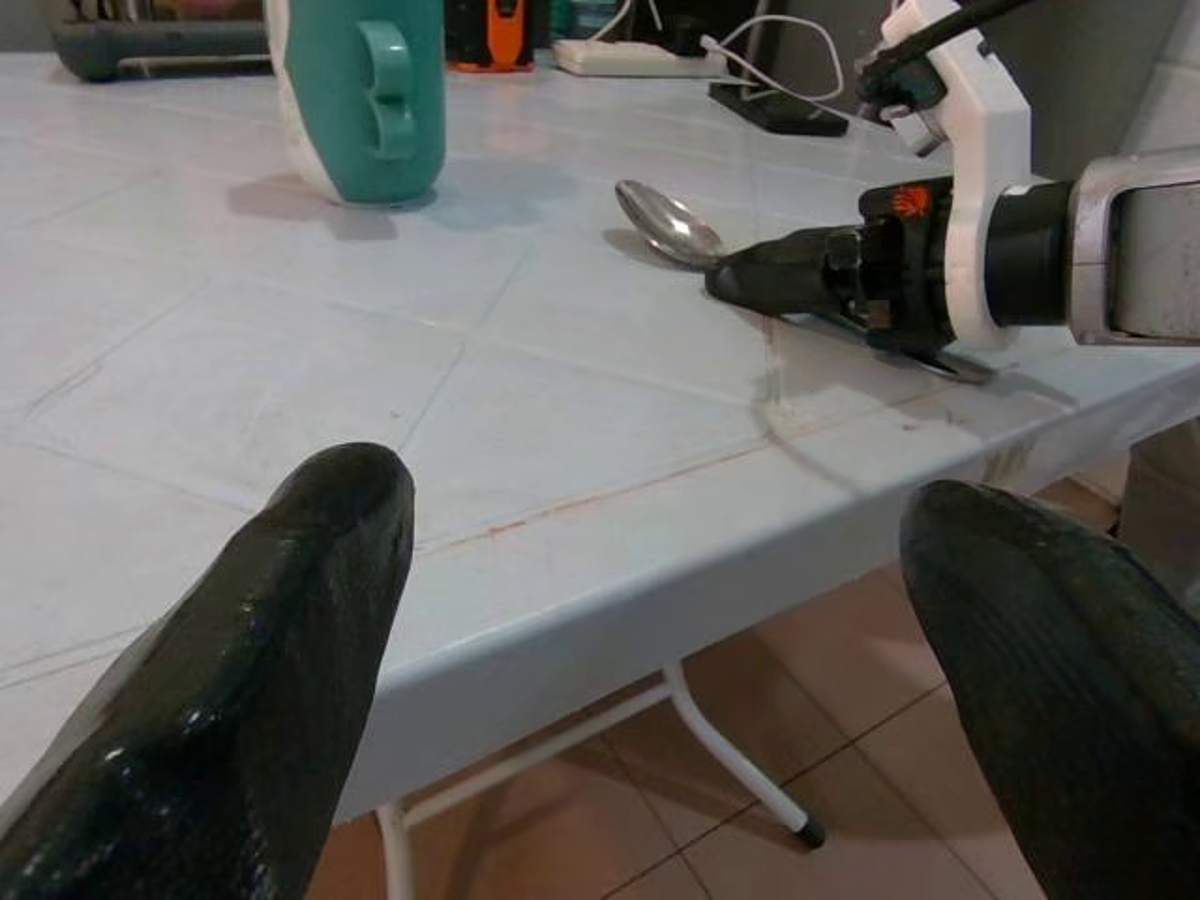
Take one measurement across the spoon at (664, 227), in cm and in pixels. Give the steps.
Real size ≈ 2.6 cm
Edges: (649, 245), (683, 205)
Size in pixels = √((683 − 649)² + (245 − 205)²) = 52 px
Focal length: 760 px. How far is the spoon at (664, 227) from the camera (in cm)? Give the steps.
Depth = focal length × real size / size in pixels = 760 × 2.6 / 52 = 38.0 cm
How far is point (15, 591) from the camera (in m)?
0.169
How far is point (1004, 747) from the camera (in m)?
0.075
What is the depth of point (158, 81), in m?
0.581
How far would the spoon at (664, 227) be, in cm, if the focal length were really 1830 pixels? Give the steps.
Depth = focal length × real size / size in pixels = 1830 × 2.6 / 52 = 91.5 cm
